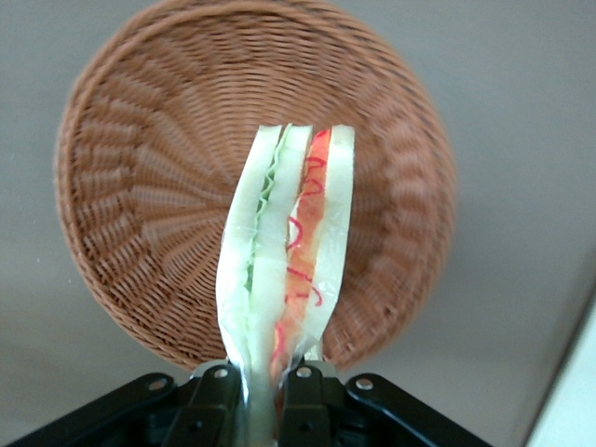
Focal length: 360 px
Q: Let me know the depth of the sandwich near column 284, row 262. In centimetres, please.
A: 14
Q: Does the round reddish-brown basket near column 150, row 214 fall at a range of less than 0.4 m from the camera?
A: yep
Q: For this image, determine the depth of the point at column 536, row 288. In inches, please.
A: 12
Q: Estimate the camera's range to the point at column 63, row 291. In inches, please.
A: 14
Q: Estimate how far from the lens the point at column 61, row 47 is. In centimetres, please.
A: 30
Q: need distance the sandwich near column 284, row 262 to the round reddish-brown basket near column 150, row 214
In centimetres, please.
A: 22
